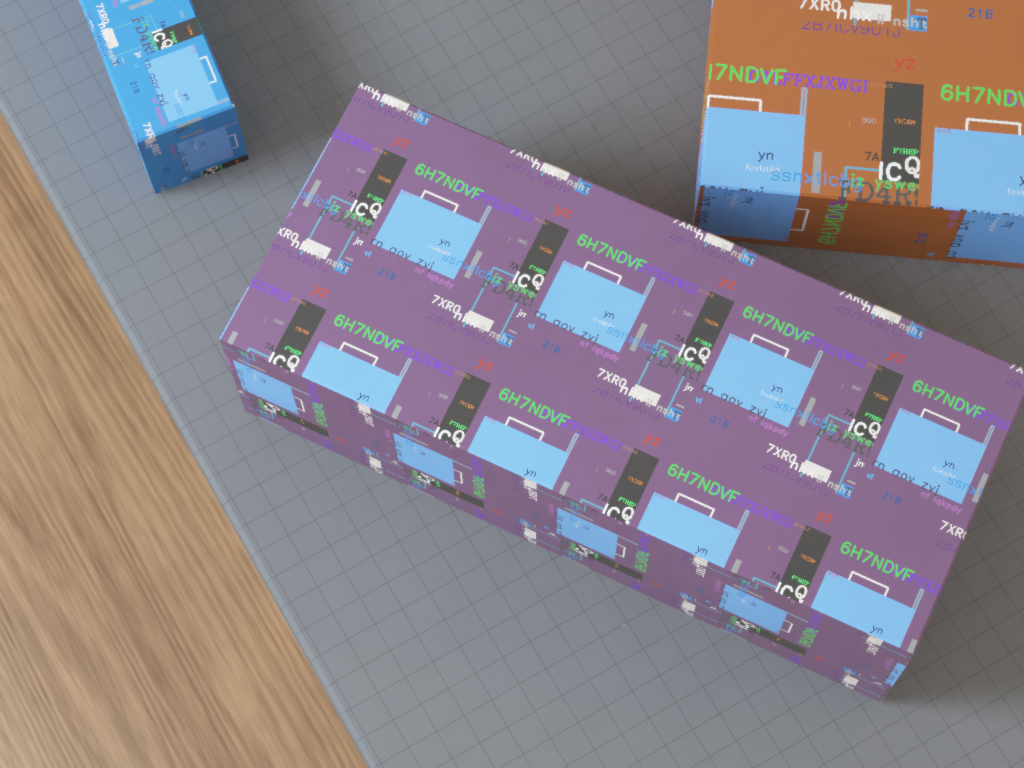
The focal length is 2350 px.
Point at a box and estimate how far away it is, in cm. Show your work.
Location: (624, 389)
Edges: (281, 228), (962, 540)
Apparent size = sqrt((962 - 281)^2 + (540 - 228)^2) = 749 px
Physical size ≈ 25.2 cm
Distance from the camera = focal length * physical size / apparent size = 2350 * 25.2 / 749 = 79.1 cm
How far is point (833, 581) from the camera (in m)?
0.763
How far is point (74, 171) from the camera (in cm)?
89.8
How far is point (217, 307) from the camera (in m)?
0.879
